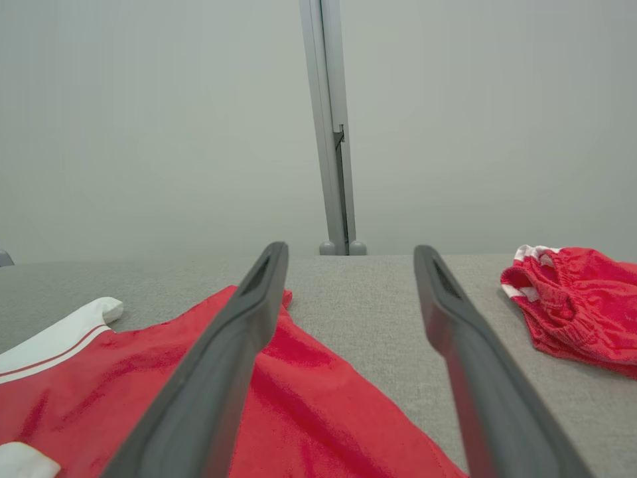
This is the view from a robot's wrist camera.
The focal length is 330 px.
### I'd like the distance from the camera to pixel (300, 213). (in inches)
28.5 in

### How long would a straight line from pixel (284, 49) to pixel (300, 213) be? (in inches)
12.5 in

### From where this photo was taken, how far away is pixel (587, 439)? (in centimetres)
18.1 cm

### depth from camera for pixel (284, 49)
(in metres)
0.586 m

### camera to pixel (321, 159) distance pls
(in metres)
0.662 m

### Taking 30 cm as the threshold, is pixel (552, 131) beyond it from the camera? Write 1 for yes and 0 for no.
1

